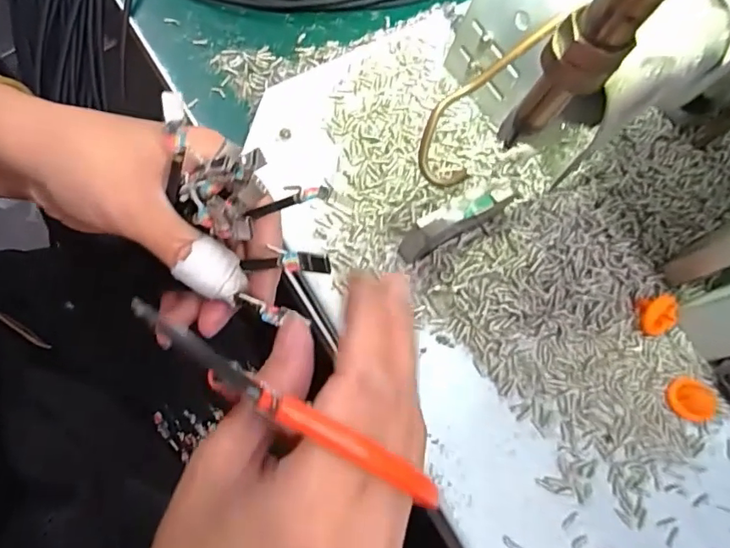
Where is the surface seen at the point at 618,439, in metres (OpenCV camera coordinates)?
(0.114, 0.074, 0.269)

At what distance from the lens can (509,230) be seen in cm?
27.6

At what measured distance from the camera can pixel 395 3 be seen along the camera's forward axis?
1.114 ft

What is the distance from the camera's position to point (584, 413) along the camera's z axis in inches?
10.57

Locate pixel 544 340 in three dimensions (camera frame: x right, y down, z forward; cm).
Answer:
(8.5, 3.1, 27.5)

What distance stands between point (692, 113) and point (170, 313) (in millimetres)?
292

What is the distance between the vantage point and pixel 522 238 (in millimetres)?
275

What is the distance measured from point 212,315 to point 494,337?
134 millimetres

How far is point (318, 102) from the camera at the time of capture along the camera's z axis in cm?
29.5

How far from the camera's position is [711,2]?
0.18m

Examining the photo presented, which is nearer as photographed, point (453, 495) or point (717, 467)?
point (453, 495)

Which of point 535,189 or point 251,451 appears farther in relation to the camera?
point 535,189

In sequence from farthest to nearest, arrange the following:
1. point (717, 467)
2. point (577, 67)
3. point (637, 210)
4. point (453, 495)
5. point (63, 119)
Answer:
point (637, 210) → point (717, 467) → point (453, 495) → point (63, 119) → point (577, 67)

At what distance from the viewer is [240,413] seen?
17.2cm

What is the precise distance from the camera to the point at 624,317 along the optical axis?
0.933ft

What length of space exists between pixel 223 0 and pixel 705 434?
347mm

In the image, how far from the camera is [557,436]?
0.26 meters

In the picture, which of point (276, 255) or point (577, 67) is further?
point (276, 255)

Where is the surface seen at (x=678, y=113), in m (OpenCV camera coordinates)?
(0.168, -0.088, 0.311)

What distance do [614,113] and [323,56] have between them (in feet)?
0.60

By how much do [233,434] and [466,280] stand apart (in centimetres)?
14.3

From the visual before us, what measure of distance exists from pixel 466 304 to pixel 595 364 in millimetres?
67

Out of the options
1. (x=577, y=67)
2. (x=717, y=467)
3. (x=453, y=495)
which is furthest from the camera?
(x=717, y=467)
